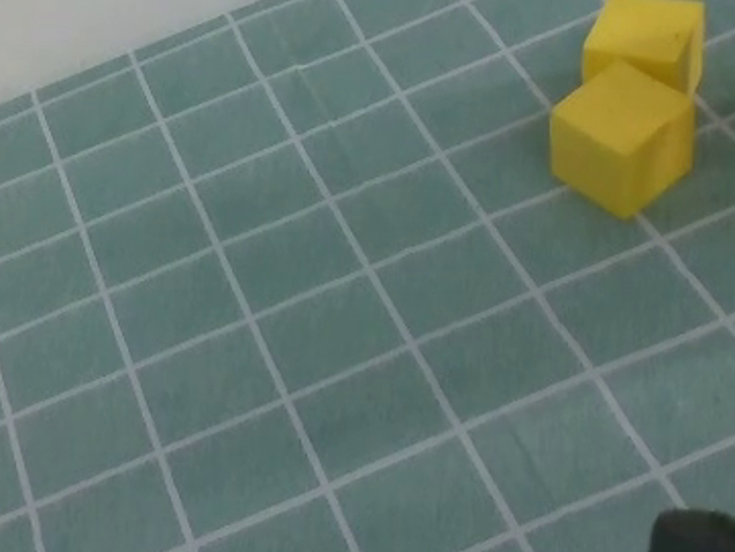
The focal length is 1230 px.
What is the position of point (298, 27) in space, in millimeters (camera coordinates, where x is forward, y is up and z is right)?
(560, 113, -31)

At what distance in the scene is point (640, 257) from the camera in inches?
17.57

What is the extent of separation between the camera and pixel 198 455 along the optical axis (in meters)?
0.422

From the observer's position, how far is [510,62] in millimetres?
522

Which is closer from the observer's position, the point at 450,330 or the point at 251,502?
the point at 251,502

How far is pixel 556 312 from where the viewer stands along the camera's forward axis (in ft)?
1.432

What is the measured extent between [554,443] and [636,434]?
0.025 metres

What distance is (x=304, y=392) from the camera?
1.416 ft

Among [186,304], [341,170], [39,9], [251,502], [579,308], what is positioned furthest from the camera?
[39,9]

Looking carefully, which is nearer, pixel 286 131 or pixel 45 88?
pixel 286 131

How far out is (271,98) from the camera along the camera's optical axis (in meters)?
0.533

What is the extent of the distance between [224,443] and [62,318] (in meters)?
0.094

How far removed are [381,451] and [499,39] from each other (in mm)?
205

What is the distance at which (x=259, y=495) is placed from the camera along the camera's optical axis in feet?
1.339

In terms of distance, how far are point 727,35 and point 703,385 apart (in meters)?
0.170

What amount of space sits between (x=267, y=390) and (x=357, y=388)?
0.105 feet

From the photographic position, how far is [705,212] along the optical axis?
454 millimetres

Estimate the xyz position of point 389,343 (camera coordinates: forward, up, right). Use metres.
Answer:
(0.440, -0.024, 0.008)

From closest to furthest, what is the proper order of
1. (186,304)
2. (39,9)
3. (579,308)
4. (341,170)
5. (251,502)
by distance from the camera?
(251,502), (579,308), (186,304), (341,170), (39,9)

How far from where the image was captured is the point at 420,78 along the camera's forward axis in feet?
1.723

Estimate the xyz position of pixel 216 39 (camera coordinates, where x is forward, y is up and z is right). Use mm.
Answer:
(565, 108, -69)

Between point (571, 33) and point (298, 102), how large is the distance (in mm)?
117

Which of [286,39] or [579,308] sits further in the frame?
[286,39]
